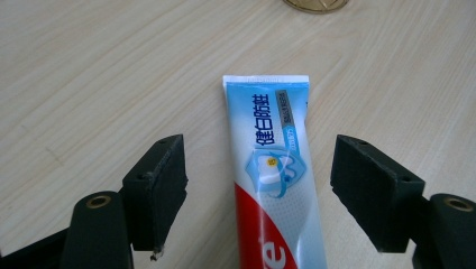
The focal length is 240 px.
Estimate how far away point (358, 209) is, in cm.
8.4
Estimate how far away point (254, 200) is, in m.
0.118
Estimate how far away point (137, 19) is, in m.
0.203
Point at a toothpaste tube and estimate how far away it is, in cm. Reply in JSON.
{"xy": [280, 235], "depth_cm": 11.0}
